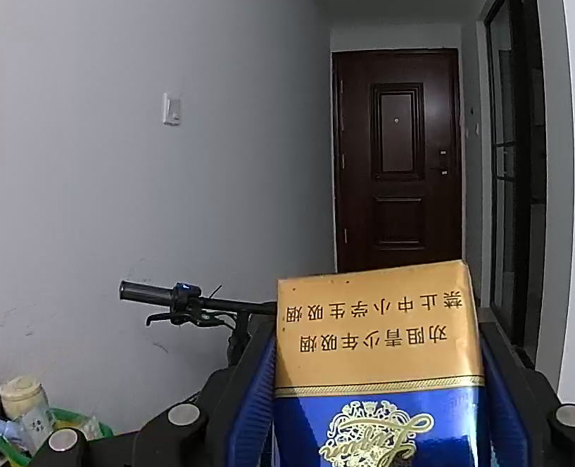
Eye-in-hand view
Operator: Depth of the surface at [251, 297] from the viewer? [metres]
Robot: about 1.958m
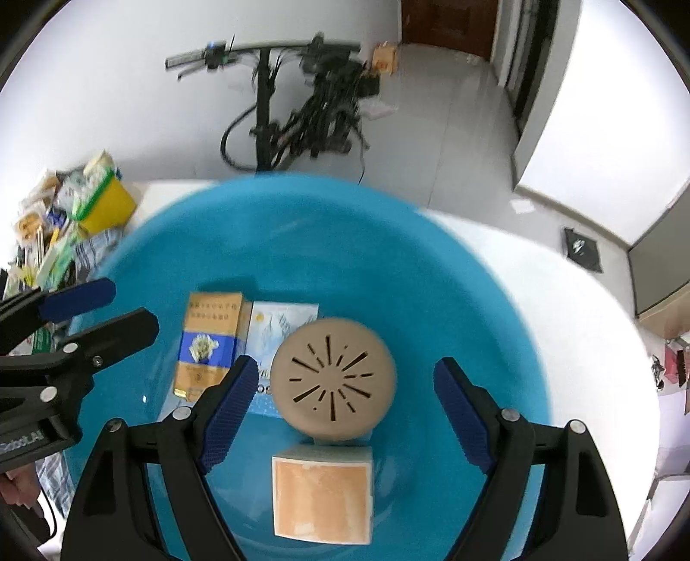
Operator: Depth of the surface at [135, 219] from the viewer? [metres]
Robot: about 0.324m
